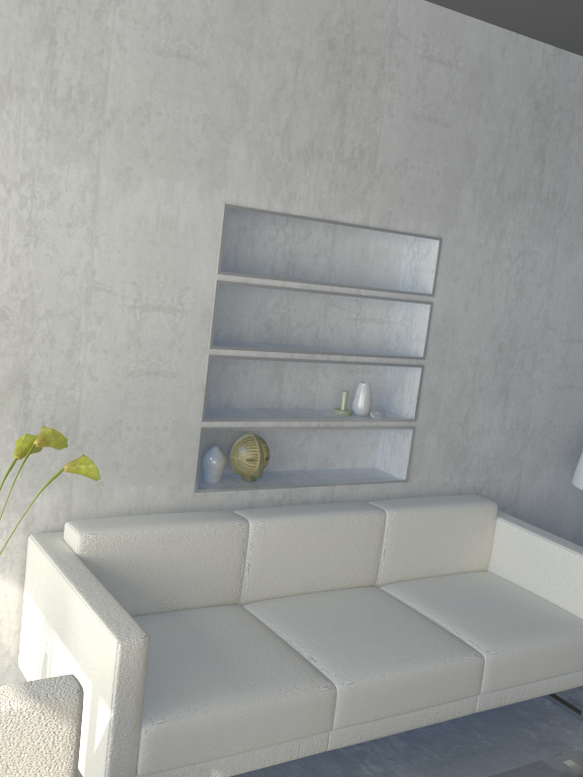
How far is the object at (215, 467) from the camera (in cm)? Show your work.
Opposite edges: (215, 445), (214, 484)
Actual size ~ 13.9 cm
Size in the image = sqrt((215 - 214)**2 + (484 - 445)**2) = 39 px
Focal length ~ 900 px
Depth = focal length * actual size / size in the image = 900 * 13.9 / 39 = 320.8 cm
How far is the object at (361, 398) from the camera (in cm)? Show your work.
Opposite edges: (362, 381), (361, 416)
Actual size ~ 13.7 cm
Size in the image = sqrt((362 - 361)**2 + (416 - 381)**2) = 35 px
Depth = focal length * actual size / size in the image = 900 * 13.7 / 35 = 352.3 cm
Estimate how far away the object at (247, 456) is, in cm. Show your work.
Opposite edges: (249, 432), (249, 481)
Actual size ~ 17.9 cm
Size in the image = 481 - 432 = 49 px
Depth = focal length * actual size / size in the image = 900 * 17.9 / 49 = 328.8 cm
